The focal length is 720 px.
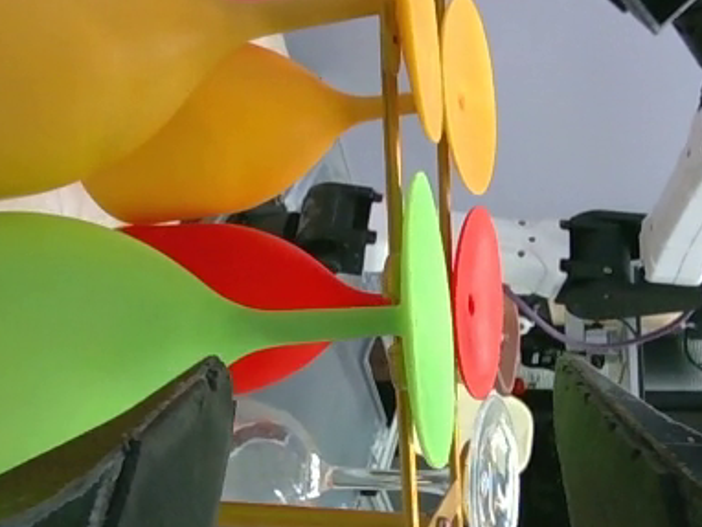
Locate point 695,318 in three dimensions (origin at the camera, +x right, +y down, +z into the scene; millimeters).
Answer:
(524, 84, 1060)

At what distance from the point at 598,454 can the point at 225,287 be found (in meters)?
0.206

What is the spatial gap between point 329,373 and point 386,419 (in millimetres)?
237

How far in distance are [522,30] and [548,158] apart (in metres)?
0.183

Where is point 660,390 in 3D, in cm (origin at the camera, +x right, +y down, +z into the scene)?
(222.2, 90.9, 500.2)

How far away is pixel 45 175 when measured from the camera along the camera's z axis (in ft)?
0.639

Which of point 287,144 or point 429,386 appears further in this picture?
point 287,144

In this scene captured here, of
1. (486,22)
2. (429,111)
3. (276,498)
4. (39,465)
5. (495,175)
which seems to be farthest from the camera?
(495,175)

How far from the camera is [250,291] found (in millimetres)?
296

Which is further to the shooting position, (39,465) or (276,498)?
(276,498)

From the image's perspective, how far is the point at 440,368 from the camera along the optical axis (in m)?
0.195

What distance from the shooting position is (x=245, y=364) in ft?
0.959

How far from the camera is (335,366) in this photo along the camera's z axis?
0.980 meters

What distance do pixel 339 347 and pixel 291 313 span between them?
32.05 inches

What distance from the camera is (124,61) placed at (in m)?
0.182

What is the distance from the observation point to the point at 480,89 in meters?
0.296

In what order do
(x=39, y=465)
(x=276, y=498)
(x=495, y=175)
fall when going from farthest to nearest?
1. (x=495, y=175)
2. (x=276, y=498)
3. (x=39, y=465)

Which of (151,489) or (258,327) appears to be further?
(258,327)

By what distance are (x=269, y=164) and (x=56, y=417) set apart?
149 mm

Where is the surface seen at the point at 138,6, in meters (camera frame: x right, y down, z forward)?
(-0.052, -0.063, 0.181)

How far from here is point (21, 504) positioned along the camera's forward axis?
7.8cm

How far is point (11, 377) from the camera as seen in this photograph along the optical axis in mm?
175

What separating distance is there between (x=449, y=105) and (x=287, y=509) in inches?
6.08
